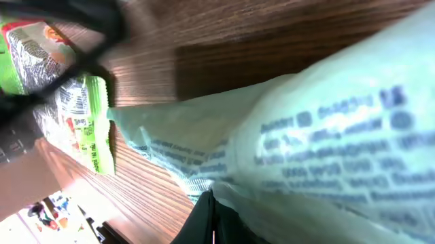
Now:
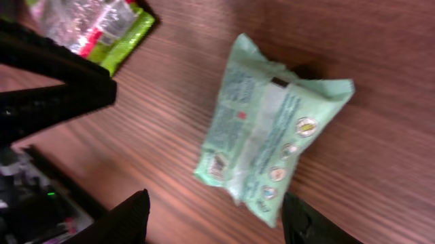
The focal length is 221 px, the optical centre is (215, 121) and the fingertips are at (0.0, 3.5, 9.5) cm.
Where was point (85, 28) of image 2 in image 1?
[57, 119]
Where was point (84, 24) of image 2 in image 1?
[54, 116]
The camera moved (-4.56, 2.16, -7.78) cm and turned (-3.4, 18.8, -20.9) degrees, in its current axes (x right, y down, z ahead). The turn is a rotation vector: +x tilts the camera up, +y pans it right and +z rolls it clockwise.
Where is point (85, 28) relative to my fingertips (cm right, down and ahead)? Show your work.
Match in image 1: (57, 119)
Lens distortion: small
Corrected for the turn = (57, 119) rotated by (3.4, -18.8, 20.9) degrees = (-74, 7)
Parallax in x = -74 − 85 = -159 px
Pixels from centre = -74 − 215 = -289 px
Depth = (focal length × move right − pixels from centre × move ahead) ÷ parallax = (221 × (-4.56) − (-289) × (-7.78)) ÷ (-159) = (-1007.76 − 2248.42) ÷ (-159) = -3256.18 ÷ (-159) = 20.5 cm
Right of the camera ≈ -12.1 cm
Down from the camera ≈ -8.8 cm
Offset = (right, down, depth) − fingertips = (-12.1, -8.8, 20.5) − (0.0, 3.5, 9.5) = (-12.1, -12.3, 11.0) cm
Between the fingers? no
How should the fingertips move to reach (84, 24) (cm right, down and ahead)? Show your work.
Match in image 1: (54, 116)
Lens distortion: small
Corrected for the turn = (54, 116) rotated by (3.4, -18.8, 20.9) degrees = (-78, 1)
Parallax in x = -78 − 84 = -162 px
Pixels from centre = -78 − 215 = -293 px
Depth = (focal length × move right − pixels from centre × move ahead) ÷ parallax = (221 × (-4.56) − (-293) × (-7.78)) ÷ (-162) = (-1007.76 − 2279.54) ÷ (-162) = -3287.3 ÷ (-162) = 20.3 cm
Right of the camera ≈ -12.2 cm
Down from the camera ≈ -9.1 cm
Offset = (right, down, depth) − fingertips = (-12.2, -9.1, 20.3) − (0.0, 3.5, 9.5) = (-12.2, -12.6, 10.8) cm
Between the fingers? no
